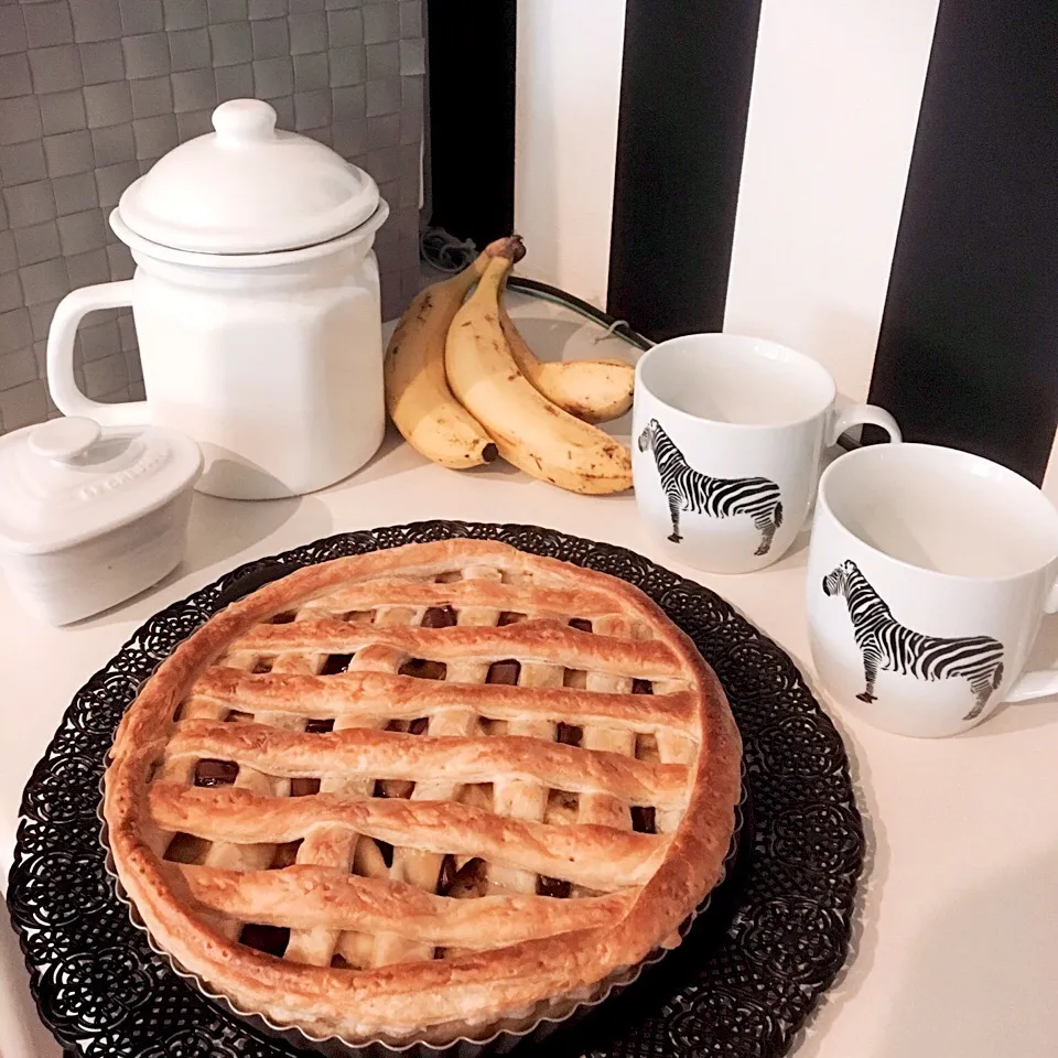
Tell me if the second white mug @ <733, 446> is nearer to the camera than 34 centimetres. no
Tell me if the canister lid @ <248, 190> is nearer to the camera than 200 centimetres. yes
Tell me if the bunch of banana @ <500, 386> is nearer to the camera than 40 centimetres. no
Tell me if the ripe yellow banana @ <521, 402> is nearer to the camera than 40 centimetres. no
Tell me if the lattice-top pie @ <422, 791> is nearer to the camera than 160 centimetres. yes
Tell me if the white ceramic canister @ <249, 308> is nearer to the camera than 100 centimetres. yes
